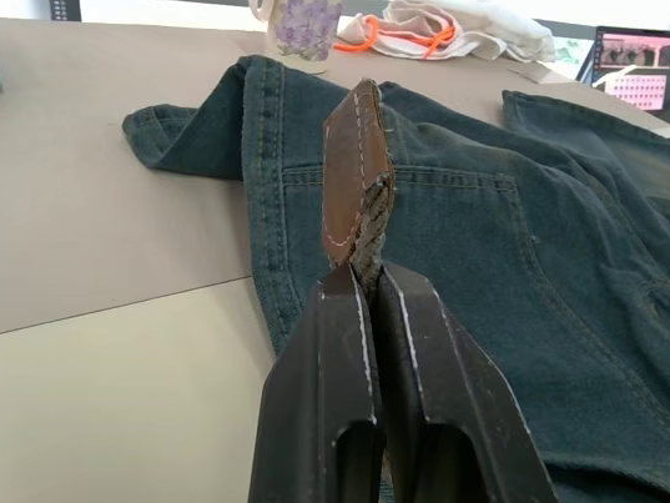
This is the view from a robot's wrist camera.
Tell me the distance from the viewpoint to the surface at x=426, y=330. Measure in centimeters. Approximately 7.1 cm.
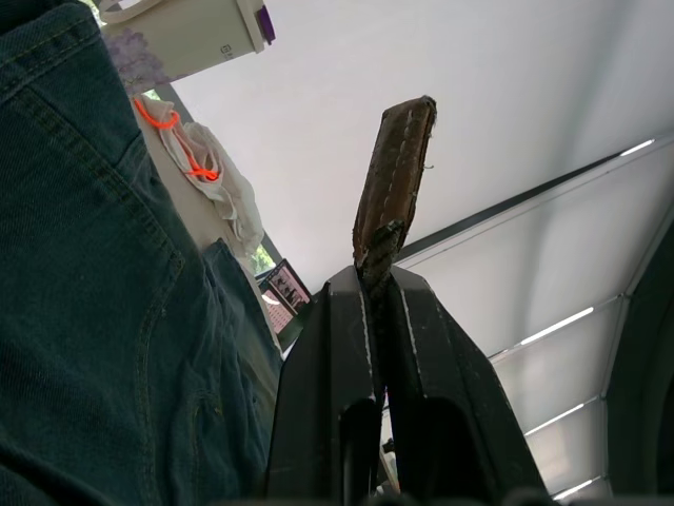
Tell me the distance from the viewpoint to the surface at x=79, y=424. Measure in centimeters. Approximately 17.2 cm.
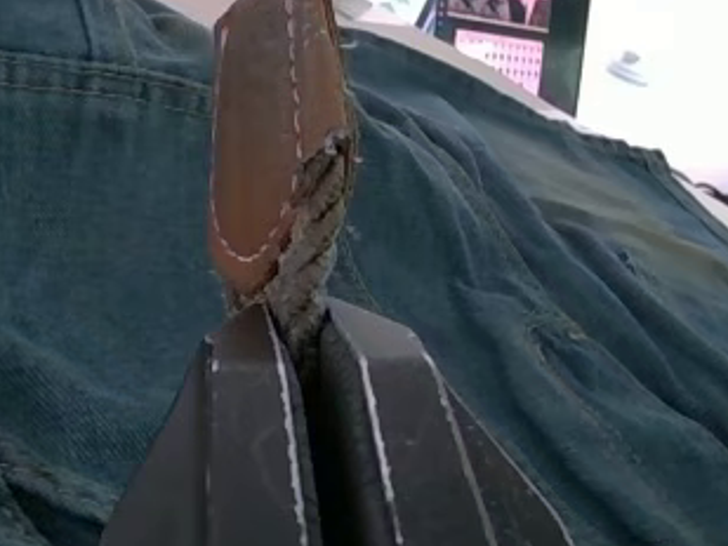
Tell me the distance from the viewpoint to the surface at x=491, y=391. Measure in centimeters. Approximately 27.5 cm.
